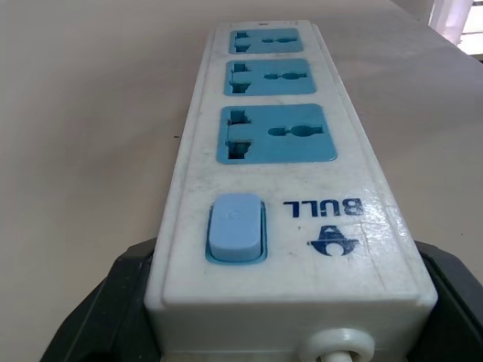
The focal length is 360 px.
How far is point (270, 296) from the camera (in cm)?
6.7
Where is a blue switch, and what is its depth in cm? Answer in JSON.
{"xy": [236, 227], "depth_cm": 7.5}
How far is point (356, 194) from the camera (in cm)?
8.5
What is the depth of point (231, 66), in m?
0.14
